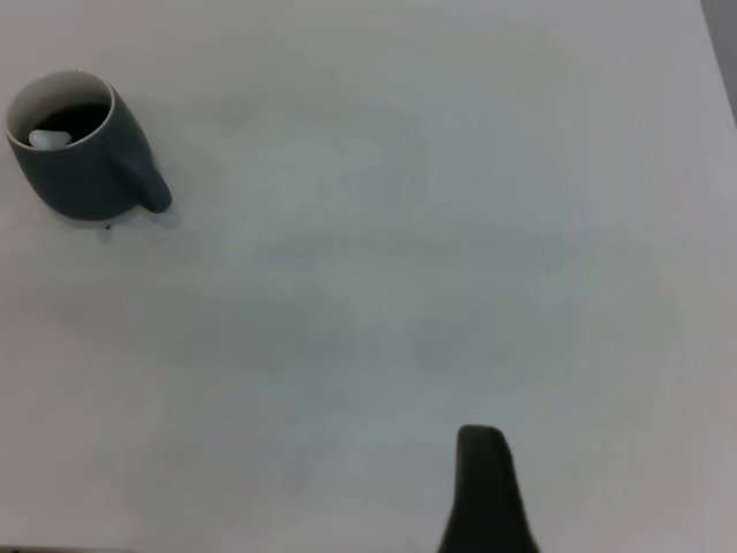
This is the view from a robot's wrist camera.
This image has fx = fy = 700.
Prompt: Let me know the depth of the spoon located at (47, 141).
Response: It's roughly 0.512m from the lens.

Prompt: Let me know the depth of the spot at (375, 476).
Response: It's roughly 0.457m from the lens.

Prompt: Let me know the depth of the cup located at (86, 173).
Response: It's roughly 0.511m from the lens.

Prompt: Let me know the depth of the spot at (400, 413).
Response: It's roughly 0.478m from the lens.

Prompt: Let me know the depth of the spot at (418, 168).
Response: It's roughly 0.580m from the lens.

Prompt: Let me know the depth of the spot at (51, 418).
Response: It's roughly 0.474m from the lens.

